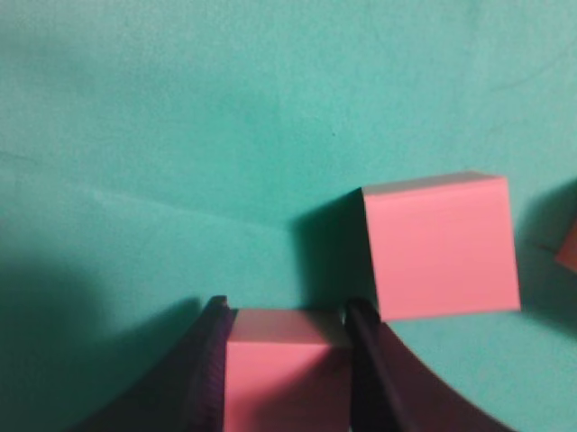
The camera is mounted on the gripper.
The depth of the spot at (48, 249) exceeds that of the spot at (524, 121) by 1 in.
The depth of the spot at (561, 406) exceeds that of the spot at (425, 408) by 2 in.
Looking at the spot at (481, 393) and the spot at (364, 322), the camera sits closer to the spot at (364, 322).
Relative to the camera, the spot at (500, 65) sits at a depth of 5 in.
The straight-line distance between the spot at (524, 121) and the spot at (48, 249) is 6 in.
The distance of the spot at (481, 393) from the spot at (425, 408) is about 3 in.
